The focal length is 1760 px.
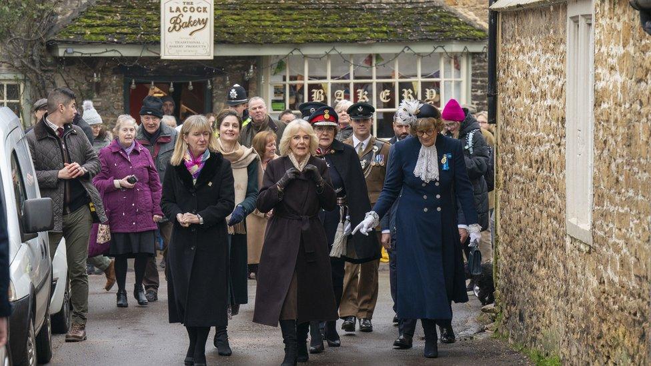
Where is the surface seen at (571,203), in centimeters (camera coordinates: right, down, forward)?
(165, 14, 1178)

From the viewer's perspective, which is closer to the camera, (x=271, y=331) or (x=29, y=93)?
(x=271, y=331)

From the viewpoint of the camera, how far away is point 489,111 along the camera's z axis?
50.7 ft

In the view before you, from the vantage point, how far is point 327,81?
30563 millimetres

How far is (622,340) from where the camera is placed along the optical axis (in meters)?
9.74

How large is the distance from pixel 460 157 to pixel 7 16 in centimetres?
1632

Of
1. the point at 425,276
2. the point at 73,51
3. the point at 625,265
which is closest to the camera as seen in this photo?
the point at 625,265

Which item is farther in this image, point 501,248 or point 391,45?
point 391,45

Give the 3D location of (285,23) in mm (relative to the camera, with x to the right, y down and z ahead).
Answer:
(-683, -2756, 30321)

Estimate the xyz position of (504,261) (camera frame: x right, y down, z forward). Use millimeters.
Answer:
(1530, 673, 15052)

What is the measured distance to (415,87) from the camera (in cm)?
3109

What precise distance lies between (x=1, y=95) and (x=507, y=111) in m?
16.8

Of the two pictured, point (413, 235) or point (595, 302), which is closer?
point (595, 302)

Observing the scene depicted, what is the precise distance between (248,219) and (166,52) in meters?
11.5

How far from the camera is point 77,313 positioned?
15149mm

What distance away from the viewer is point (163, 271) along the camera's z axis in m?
23.4

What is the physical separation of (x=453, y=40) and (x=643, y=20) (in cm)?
2163

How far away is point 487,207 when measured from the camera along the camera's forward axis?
18.6 meters

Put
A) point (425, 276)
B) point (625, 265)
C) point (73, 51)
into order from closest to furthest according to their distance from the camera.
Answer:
point (625, 265)
point (425, 276)
point (73, 51)

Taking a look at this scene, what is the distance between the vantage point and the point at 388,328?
16249mm

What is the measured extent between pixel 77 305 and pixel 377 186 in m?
3.07

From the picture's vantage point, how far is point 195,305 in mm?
13190

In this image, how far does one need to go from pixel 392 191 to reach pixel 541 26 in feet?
6.35
